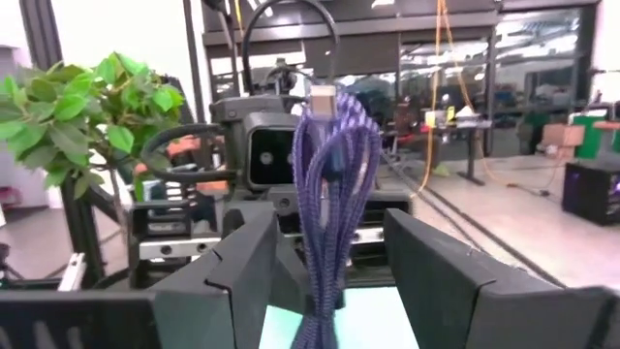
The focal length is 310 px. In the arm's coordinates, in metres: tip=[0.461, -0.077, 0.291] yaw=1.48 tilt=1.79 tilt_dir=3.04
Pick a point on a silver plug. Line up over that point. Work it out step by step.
Silver plug: pixel (323, 97)
Spot straight below the gripper: (337, 227)
Offset right in the image ≈ -0.005 m
Offset up in the image ≈ 0.002 m
Image right, in the arm's axes = (cos(yaw), sin(yaw)) = (cos(1.48), sin(1.48)) = (0.091, 0.996)
Image up, in the arm's axes = (-sin(yaw), cos(yaw)) = (-0.996, 0.091)
Move = offset right × image right + offset up × image up = -0.005 × (0.091, 0.996) + 0.002 × (-0.996, 0.091) = (-0.002, -0.005) m
Goal = tip + move = (0.461, -0.077) + (-0.002, -0.005) = (0.459, -0.082) m
Length of the move = √((-0.002)² + (-0.005)²) = 0.005 m
Lined up before the move (within 0.02 m)? 0.005 < 0.02, so yes
